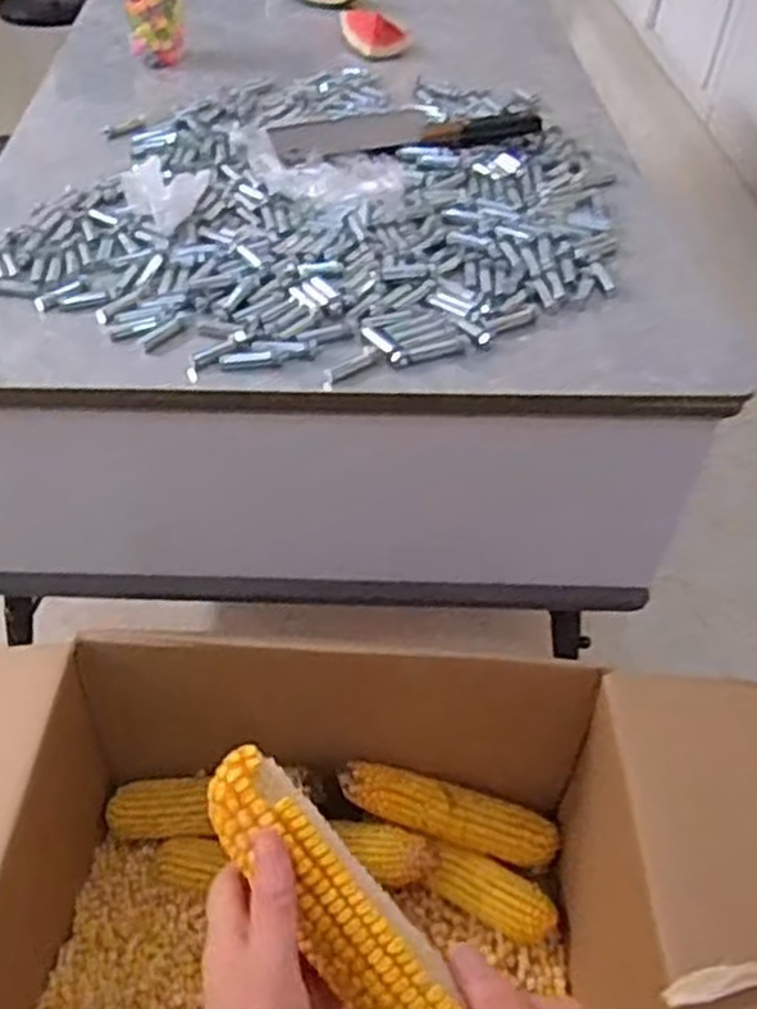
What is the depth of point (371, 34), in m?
1.22
